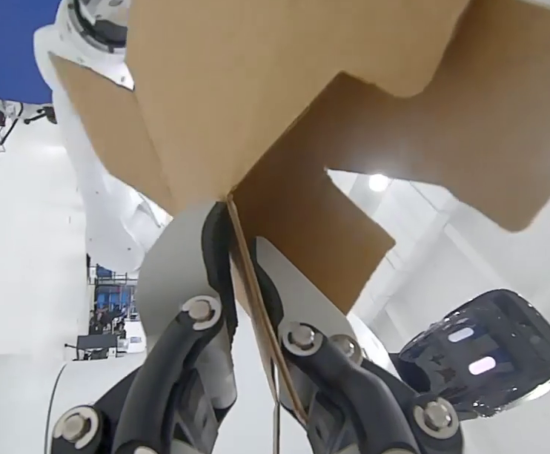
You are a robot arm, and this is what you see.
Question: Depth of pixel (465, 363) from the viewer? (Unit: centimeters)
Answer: 50.5 cm

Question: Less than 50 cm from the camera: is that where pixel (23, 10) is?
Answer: no

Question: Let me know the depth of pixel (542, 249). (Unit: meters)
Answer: 4.113 m

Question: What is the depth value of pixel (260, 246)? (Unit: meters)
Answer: 0.118 m

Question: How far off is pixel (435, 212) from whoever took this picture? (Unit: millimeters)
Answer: 5154 mm

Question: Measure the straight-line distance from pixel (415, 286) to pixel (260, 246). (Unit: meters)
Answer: 5.853 m

